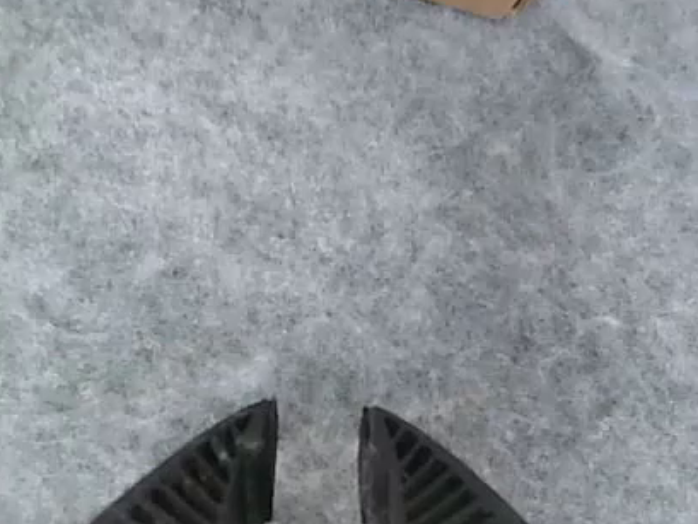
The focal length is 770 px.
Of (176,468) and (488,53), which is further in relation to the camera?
(488,53)

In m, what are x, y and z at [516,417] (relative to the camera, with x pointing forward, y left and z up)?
(0.153, -0.034, -0.031)

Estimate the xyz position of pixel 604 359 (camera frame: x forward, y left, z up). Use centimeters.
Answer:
(15.9, -5.4, -2.0)

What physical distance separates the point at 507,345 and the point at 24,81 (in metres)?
0.11

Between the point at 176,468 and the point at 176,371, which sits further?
the point at 176,371

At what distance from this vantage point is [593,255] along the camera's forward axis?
164mm

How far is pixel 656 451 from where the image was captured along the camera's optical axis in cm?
15.7

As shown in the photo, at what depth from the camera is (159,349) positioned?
0.471ft

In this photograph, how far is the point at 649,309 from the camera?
164mm

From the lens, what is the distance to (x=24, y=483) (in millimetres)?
134

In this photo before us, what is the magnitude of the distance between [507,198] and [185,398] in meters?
0.08

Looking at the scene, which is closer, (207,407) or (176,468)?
(176,468)

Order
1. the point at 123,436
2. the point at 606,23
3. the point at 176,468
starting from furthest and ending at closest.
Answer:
the point at 606,23
the point at 123,436
the point at 176,468

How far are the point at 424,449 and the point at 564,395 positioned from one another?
0.05 meters

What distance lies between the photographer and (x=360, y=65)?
0.540ft

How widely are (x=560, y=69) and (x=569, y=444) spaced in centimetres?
8.2

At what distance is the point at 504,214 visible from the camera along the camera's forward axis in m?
0.16

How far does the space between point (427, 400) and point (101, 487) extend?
6.3 cm

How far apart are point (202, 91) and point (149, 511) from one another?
0.09 m

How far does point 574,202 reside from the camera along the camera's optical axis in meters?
0.17

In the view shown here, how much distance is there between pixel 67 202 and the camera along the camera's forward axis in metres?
0.15

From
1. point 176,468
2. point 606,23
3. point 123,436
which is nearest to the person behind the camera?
point 176,468

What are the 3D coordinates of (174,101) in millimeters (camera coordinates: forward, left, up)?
(155, 34, 32)
